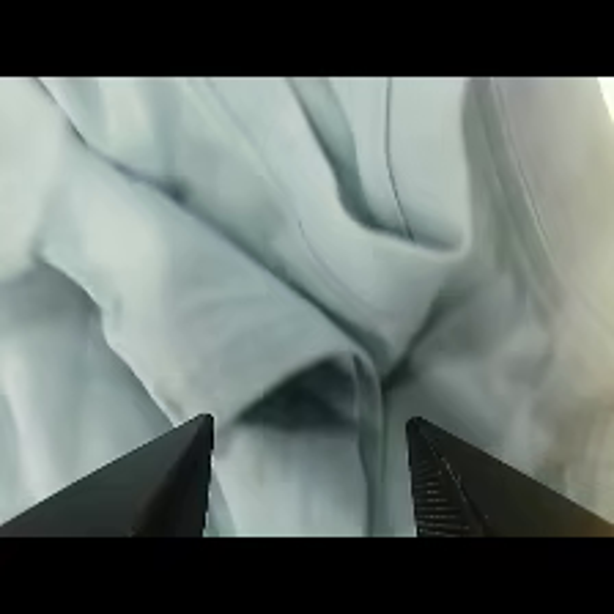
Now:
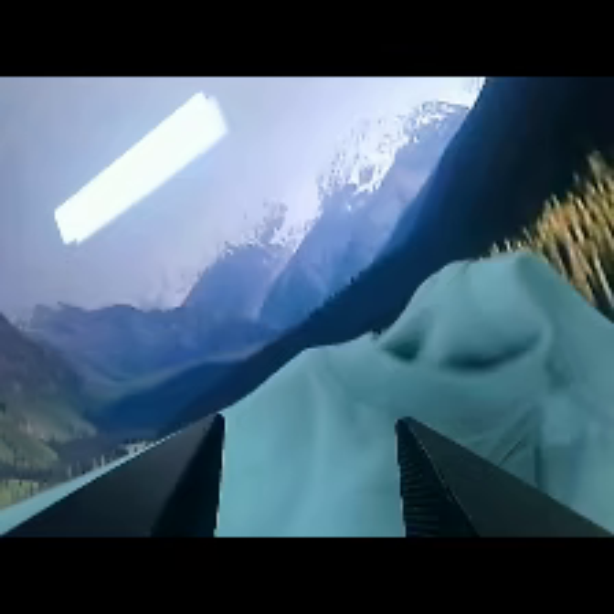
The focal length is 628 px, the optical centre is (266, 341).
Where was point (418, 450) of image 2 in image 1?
on the gripper
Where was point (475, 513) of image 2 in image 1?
on the gripper
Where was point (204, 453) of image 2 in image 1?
on the gripper
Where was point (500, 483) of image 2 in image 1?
on the gripper
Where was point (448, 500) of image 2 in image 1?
on the gripper
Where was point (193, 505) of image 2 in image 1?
on the gripper
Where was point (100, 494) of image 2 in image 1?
on the gripper
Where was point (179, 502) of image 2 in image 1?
on the gripper
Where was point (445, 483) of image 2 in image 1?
on the gripper
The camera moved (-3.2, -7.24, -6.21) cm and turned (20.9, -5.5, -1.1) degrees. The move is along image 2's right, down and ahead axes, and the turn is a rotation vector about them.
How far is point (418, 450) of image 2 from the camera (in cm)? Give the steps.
Same point in image 1: it moves with the camera, so can't triangulate
Estimated depth ≈ 15.1 cm
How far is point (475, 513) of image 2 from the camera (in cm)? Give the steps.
Same point in image 1: it moves with the camera, so can't triangulate
Estimated depth ≈ 11.4 cm
